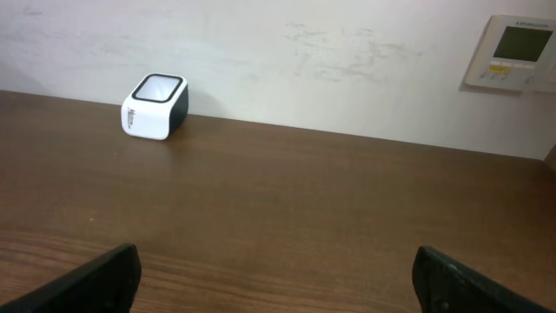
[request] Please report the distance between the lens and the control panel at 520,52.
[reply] 51.0 centimetres
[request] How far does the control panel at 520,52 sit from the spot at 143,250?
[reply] 69.0 centimetres
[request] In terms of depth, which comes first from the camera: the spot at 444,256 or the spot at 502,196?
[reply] the spot at 444,256
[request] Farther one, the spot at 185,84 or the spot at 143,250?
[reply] the spot at 185,84
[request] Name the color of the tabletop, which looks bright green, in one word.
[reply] Brown
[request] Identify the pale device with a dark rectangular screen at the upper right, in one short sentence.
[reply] It is a wall-mounted control panel.
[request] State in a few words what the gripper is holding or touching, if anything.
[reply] Nothing, it's empty
